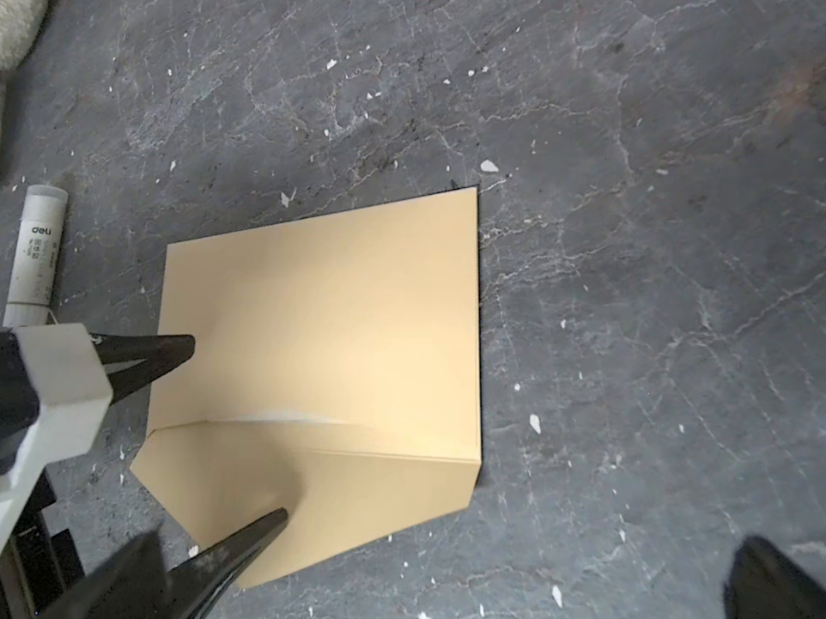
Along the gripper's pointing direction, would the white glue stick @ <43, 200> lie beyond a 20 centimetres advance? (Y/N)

Y

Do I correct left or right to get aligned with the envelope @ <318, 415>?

left

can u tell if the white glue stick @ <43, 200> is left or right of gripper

left

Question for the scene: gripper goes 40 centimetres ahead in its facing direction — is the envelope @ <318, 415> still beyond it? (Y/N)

N

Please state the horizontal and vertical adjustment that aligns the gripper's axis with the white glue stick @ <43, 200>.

left: 29.3 centimetres, down: 8.3 centimetres

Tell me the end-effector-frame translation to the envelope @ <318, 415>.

left: 6.2 centimetres, down: 11.3 centimetres, forward: 15.2 centimetres

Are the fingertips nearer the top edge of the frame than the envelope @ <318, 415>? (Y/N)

N

